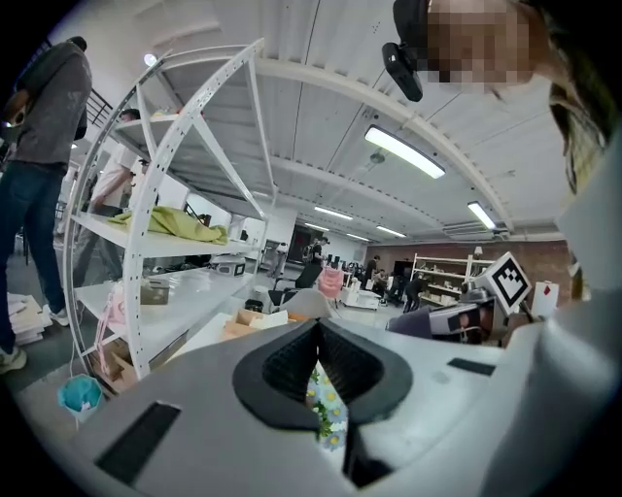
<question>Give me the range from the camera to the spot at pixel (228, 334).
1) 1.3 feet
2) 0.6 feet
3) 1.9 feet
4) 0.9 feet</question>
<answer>1</answer>
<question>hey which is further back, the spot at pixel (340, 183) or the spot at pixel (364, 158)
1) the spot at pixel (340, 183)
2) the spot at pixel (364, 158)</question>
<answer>1</answer>
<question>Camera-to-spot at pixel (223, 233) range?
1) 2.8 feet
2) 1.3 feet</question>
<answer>1</answer>
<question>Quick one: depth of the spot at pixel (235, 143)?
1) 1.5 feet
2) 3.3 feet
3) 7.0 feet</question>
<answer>2</answer>
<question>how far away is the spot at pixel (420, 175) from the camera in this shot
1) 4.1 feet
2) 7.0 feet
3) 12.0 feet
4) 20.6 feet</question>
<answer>2</answer>
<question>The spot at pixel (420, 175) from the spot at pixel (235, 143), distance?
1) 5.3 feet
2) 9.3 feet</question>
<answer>2</answer>
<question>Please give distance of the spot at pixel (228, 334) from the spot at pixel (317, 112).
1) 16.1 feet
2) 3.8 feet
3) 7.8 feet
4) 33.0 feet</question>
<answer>3</answer>
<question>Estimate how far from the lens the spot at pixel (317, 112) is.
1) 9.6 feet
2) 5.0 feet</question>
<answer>2</answer>
